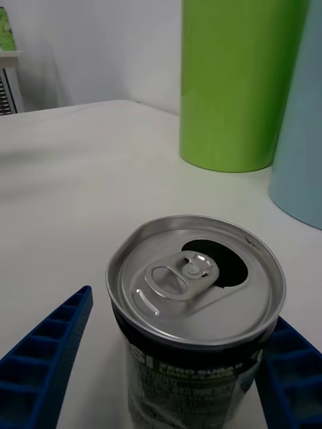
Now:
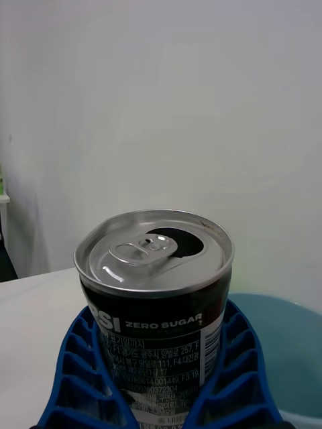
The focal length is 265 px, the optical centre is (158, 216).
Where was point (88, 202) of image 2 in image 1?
[121, 11]
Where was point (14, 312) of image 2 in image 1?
[64, 123]
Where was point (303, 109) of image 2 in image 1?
out of view
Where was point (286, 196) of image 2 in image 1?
out of view
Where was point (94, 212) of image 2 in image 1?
[129, 21]
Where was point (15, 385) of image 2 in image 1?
[88, 154]
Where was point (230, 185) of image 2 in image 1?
out of view
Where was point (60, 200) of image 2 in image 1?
[84, 33]
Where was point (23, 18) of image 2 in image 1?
out of view
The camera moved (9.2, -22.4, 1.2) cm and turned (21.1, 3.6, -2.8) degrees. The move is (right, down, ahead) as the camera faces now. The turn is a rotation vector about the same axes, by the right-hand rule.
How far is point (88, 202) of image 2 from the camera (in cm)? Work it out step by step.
Match in image 1: (121, 11)
Lens distortion: too large to triangulate
Depth by eye ~ 82.8 cm
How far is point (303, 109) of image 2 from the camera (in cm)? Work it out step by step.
Match in image 1: out of view, so can't triangulate
Depth by eye ~ 29.9 cm
